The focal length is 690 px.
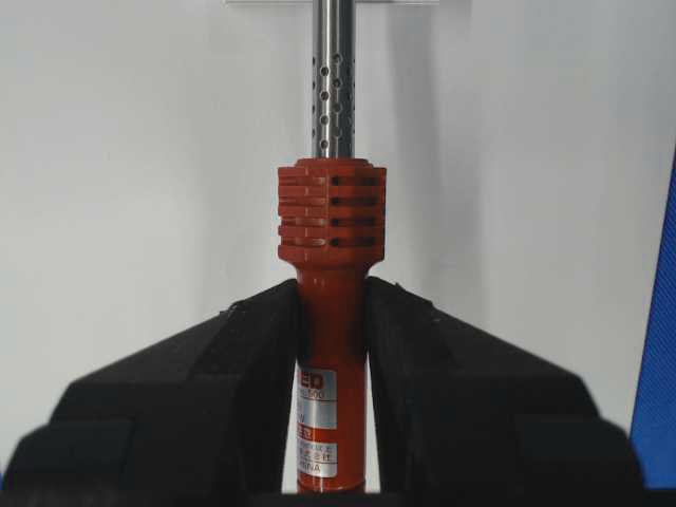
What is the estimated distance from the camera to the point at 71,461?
7.1 cm

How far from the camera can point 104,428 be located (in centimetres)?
7.5

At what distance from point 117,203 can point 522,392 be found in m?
0.151

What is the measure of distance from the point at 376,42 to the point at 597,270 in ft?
0.355

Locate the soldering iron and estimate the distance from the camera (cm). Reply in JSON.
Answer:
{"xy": [330, 317], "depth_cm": 15.2}

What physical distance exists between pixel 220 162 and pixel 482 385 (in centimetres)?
13.7

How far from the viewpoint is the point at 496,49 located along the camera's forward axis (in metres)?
0.203

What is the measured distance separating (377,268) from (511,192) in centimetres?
4.9

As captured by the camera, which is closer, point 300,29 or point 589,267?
point 300,29

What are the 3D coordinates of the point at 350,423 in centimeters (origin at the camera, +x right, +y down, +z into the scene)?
(0.4, 3.6, 15.4)

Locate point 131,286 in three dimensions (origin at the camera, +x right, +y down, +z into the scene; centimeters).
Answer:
(-6.2, 0.7, 21.2)

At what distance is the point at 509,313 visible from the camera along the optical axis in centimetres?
23.4

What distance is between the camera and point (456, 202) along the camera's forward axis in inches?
8.57

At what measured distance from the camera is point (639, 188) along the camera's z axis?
225 millimetres

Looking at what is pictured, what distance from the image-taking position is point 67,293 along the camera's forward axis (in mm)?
209

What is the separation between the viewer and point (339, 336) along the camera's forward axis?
152 millimetres

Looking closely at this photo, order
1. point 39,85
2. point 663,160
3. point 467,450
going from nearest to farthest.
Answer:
point 467,450, point 39,85, point 663,160
